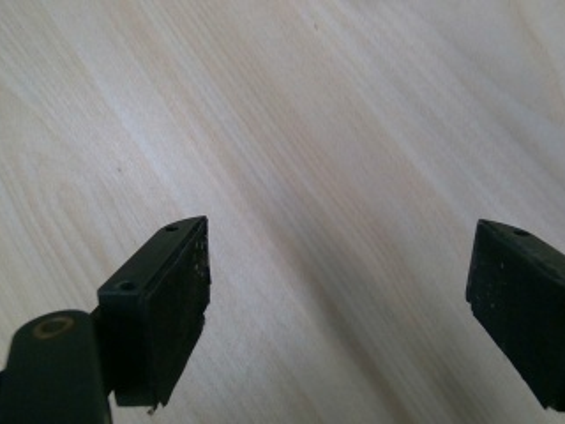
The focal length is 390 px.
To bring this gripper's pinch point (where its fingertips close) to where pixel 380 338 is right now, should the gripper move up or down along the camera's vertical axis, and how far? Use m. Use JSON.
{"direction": "down", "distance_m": 0.039}

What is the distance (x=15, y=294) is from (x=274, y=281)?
10.6cm

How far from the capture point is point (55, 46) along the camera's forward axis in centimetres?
15.9

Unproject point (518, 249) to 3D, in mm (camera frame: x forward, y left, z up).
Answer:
(77, -49, -8)

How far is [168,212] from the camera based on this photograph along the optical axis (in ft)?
0.493

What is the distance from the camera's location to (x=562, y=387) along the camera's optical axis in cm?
6.6

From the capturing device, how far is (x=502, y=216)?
13.2 cm

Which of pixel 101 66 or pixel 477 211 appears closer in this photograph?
pixel 477 211

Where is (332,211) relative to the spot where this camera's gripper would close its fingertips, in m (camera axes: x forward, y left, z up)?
(0.029, -0.004, 0.007)

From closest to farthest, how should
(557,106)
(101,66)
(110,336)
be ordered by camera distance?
(110,336) → (557,106) → (101,66)

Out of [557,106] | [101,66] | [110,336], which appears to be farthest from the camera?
[101,66]

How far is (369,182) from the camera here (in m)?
0.139

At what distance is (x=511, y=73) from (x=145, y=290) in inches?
5.45

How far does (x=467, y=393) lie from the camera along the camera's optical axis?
132mm

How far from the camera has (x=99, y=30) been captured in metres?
0.156

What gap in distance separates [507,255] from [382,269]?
0.197 ft

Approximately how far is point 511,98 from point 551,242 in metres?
0.053

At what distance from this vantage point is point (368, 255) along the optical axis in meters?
0.138

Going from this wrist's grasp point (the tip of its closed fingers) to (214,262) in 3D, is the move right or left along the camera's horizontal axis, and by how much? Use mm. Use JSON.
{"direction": "left", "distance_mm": 40}

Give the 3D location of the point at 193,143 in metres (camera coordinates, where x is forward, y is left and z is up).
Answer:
(0.149, 0.034, 0.026)

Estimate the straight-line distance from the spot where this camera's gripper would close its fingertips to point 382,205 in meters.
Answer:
0.035

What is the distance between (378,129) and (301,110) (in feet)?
0.097

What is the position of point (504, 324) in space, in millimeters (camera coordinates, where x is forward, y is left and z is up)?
(82, -49, -25)

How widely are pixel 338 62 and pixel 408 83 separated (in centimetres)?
2.7

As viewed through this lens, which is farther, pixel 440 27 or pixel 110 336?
pixel 440 27

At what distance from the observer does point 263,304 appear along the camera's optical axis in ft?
0.471

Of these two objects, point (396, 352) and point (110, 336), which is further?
point (396, 352)
